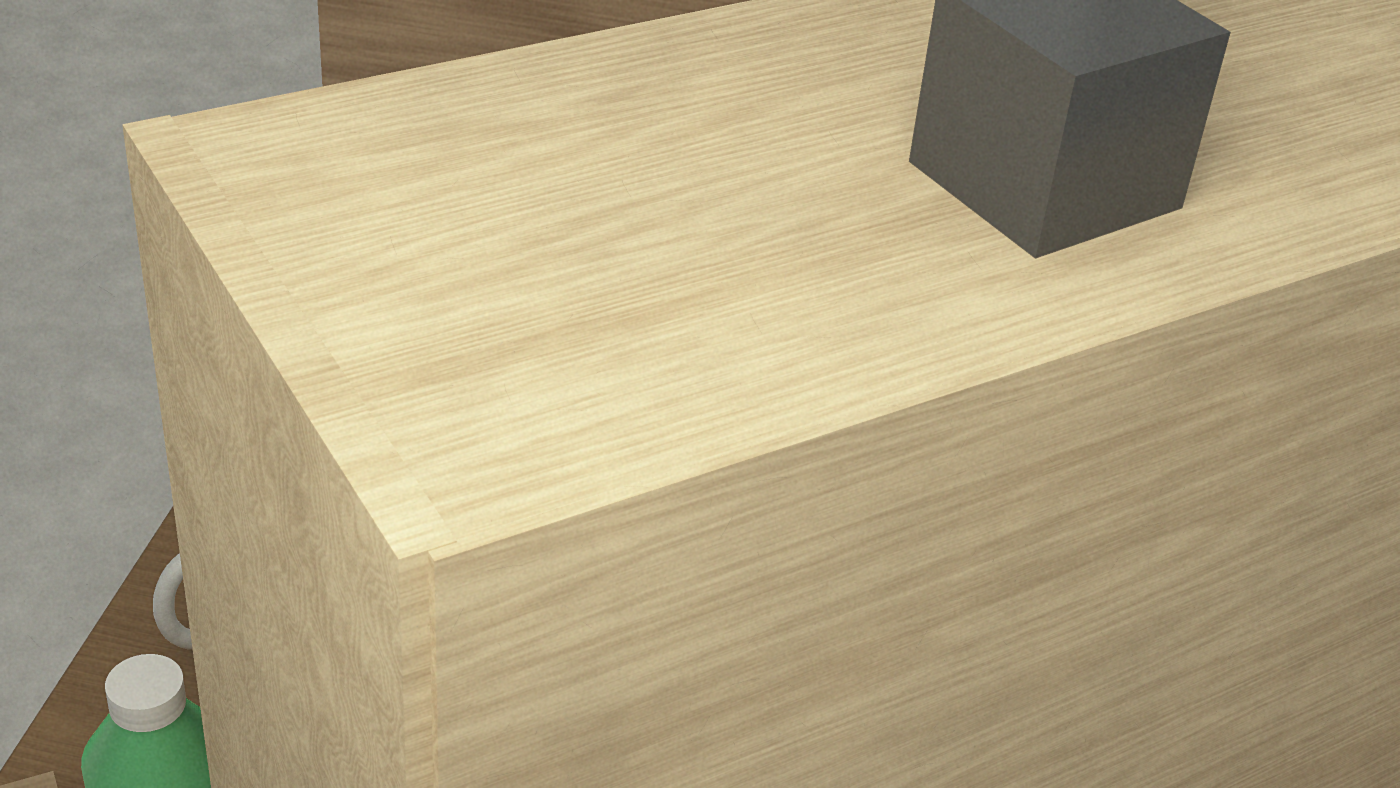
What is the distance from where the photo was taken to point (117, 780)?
754mm

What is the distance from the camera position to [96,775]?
75.9 cm

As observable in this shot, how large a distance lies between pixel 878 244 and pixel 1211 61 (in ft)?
0.354

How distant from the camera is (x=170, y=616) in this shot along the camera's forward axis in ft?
2.967

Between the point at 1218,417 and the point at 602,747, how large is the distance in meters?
0.211

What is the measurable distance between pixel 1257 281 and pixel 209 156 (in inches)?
12.10

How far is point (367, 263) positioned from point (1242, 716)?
0.376 metres

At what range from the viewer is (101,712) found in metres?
0.922

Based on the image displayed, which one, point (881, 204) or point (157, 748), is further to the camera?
point (157, 748)

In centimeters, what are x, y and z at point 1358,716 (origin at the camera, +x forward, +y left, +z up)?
(75.2, -26.3, -12.9)

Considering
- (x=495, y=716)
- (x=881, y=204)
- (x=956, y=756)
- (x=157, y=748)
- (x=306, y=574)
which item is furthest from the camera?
(x=157, y=748)

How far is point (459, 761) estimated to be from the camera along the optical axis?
47.4cm

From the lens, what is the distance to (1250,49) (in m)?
0.657

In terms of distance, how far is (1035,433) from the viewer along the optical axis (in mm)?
521

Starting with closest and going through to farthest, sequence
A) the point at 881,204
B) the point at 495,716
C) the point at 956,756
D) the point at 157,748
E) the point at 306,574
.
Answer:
1. the point at 495,716
2. the point at 306,574
3. the point at 881,204
4. the point at 956,756
5. the point at 157,748

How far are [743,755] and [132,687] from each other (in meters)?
0.316

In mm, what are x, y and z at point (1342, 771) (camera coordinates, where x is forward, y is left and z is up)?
(777, -265, -156)

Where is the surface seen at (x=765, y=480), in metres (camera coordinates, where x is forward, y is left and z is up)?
(0.472, -0.016, -0.022)

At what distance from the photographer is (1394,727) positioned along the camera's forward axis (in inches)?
30.62

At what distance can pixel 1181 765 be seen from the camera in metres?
0.694

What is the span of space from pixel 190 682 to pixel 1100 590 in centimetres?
52.5

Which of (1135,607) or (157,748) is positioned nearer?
(1135,607)

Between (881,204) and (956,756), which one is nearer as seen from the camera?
(881,204)
